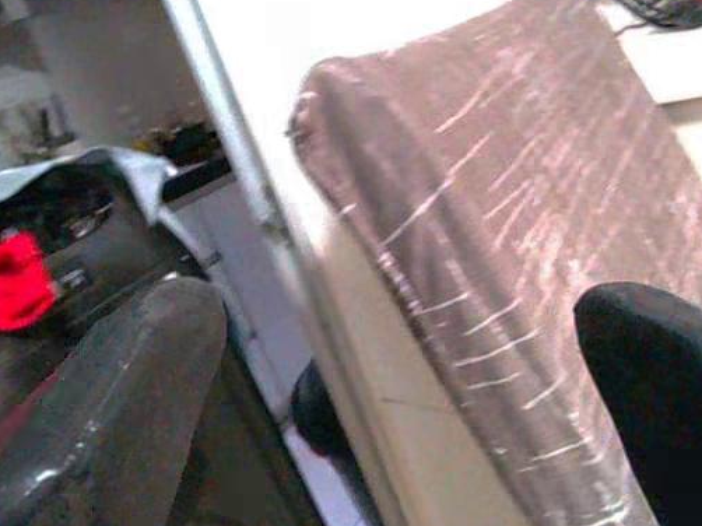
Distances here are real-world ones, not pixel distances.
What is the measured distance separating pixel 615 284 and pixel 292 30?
41.2 centimetres

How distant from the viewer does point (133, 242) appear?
43.9 cm

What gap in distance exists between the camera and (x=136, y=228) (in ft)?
1.463

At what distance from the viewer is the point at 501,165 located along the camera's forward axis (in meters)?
0.297

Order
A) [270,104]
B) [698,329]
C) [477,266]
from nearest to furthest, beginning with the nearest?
[698,329] → [477,266] → [270,104]

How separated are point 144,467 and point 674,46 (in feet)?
2.101

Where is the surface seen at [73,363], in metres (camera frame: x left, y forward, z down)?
(0.034, 0.071, 0.012)

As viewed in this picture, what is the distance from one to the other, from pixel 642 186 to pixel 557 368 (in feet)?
0.653

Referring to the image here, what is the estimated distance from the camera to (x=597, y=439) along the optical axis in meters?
0.277

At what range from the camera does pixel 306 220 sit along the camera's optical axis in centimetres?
51.0

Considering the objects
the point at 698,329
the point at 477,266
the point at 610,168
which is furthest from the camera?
the point at 610,168

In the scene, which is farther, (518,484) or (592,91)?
(592,91)

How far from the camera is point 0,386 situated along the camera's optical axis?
13.94 inches

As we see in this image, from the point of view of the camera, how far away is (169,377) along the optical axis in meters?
0.079

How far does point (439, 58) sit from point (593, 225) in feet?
0.451

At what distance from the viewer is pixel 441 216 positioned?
0.273m

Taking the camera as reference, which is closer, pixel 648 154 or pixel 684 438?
pixel 684 438

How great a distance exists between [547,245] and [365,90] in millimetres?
124

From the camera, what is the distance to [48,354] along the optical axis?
0.378m

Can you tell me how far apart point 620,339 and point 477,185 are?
0.197m

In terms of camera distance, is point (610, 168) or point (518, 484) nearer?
point (518, 484)

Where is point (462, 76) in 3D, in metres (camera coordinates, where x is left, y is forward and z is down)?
(-0.062, 0.312, -0.104)

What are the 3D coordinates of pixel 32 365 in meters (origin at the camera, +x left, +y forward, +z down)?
(0.205, 0.370, 0.066)
